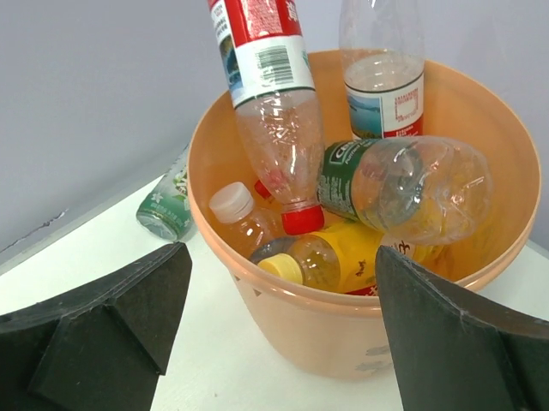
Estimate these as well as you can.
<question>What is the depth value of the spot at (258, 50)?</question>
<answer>Estimated at 251mm.</answer>
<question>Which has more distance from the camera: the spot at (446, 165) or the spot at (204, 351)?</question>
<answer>I think the spot at (204, 351).</answer>
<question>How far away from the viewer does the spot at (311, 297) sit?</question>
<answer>Depth: 193mm.</answer>
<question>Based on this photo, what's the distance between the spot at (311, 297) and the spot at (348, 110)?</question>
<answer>Looks like 179mm.</answer>
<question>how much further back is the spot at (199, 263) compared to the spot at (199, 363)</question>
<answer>79mm more distance.</answer>
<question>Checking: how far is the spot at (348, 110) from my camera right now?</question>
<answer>Roughly 310mm from the viewpoint.</answer>
